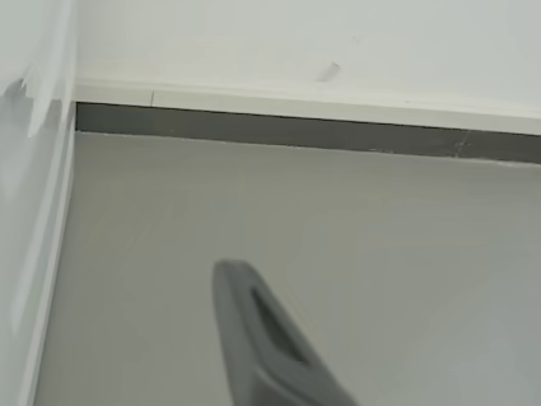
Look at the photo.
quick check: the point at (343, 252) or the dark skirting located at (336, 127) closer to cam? The point at (343, 252) sits closer.
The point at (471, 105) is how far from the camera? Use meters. Its depth is about 0.881 m.
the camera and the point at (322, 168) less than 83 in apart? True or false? True
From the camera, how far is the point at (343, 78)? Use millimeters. 835 mm.
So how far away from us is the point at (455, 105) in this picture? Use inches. 34.5 in or so.
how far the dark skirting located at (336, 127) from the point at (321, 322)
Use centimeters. The distance is about 31.0 cm.
